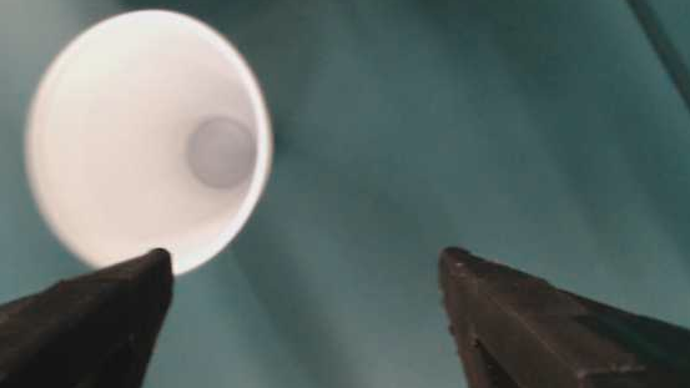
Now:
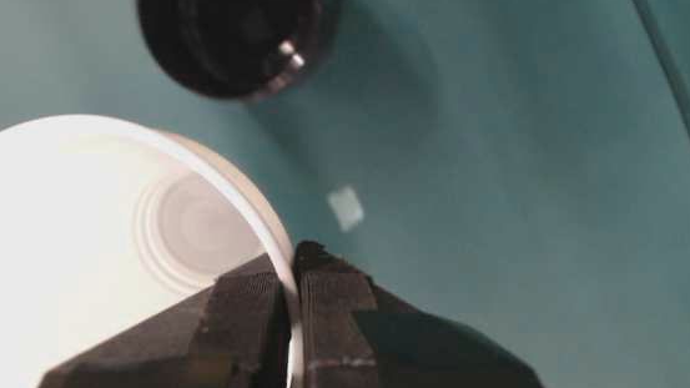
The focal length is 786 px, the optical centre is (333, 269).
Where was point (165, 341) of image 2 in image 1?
on the gripper
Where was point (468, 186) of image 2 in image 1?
[339, 16]
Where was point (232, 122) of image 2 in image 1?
out of view
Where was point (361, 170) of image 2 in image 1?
[213, 13]
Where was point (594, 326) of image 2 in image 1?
[514, 174]
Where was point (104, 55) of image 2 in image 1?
out of view
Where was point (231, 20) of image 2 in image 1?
out of view
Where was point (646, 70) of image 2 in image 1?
out of view
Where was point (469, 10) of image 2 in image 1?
out of view
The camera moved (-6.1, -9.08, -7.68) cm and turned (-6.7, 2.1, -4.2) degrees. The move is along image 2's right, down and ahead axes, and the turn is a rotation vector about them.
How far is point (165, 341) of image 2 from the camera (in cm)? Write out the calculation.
Same point in image 1: it moves with the camera, so can't triangulate
Depth ≈ 7.8 cm
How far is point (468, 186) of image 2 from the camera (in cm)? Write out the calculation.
Same point in image 1: (339, 16)
Lens distortion: small
Corrected for the turn = (339, 16) rotated by (6.7, -2.1, 4.2) degrees = (333, -90)
Disparity in y = -90 − 186 = -276 px
Pixels from centre = -90 − 269 = -359 px
Depth = (focal length × move down − pixels from centre × move ahead) / disparity = (786 × (-9.08) − (-359) × (-7.68)) / (-276) = (-7136.88 − 2757.12) / (-276) = -9894 / (-276) = 35.8 cm
